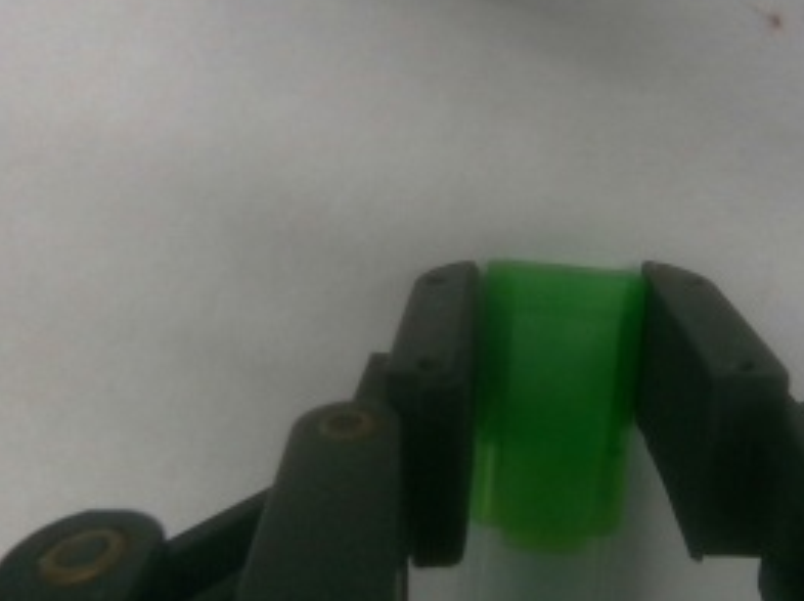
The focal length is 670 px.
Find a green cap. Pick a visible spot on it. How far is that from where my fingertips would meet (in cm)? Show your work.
Where the fingertips would meet: pixel (551, 308), depth ≈ 11.2 cm
Green cap: pixel (560, 311), depth ≈ 8.6 cm
Forward = object depth − fingertip depth = 8.6 − 11.2 = -2.6 cm
Right of the fingertips ≈ -0.1 cm
Down from the fingertips ≈ -0.1 cm
Distance = √(forward² + right² + down²) = √((-2.6)² + (-0.1)² + (-0.1)²) = 2.6 cm
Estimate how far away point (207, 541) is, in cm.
6.4
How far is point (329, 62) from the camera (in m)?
0.108
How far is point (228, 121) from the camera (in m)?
0.109
